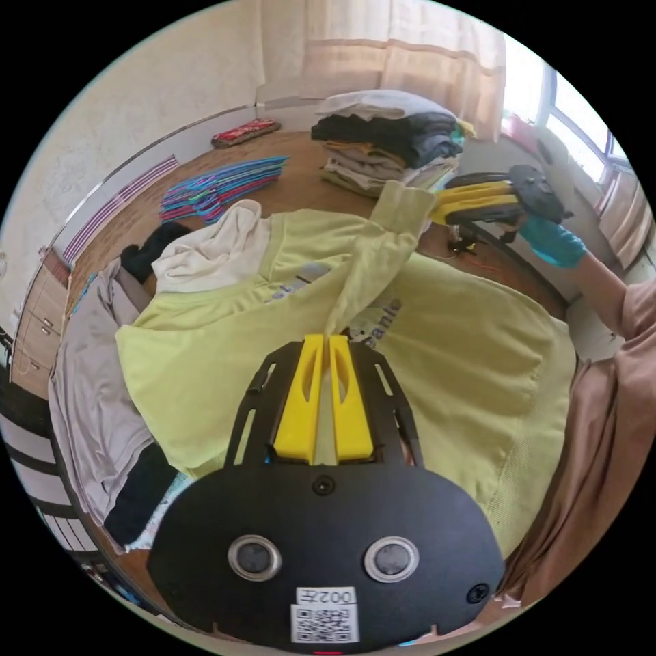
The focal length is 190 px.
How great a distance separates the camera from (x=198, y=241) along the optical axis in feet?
1.28

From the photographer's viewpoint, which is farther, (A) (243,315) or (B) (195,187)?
(B) (195,187)

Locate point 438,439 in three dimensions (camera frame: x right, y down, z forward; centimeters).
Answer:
(12.8, 12.6, 19.0)

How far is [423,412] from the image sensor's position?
0.21m

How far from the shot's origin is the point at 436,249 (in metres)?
1.26

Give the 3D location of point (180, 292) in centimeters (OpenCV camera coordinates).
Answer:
(-31.3, -8.5, 32.3)

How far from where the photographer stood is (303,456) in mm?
60

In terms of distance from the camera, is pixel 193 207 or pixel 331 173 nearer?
pixel 193 207

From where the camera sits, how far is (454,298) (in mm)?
239

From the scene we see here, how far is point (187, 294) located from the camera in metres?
0.32

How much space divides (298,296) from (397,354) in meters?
0.17

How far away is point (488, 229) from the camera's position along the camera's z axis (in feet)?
3.86

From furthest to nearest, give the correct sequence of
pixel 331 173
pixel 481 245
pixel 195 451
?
pixel 481 245 > pixel 331 173 > pixel 195 451

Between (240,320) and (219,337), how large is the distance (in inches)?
1.73

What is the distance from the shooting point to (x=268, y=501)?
40 mm

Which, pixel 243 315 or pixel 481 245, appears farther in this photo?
pixel 481 245

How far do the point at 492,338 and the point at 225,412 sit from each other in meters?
0.36

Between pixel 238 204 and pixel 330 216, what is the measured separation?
0.25 metres

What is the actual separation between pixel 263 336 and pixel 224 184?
1.917 ft

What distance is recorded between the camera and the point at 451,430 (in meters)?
0.19

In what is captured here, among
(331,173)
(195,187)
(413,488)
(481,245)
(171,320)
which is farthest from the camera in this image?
(481,245)

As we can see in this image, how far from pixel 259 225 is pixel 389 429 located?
494 mm

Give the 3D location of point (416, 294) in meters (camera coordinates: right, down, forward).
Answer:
(0.125, -0.057, 0.265)
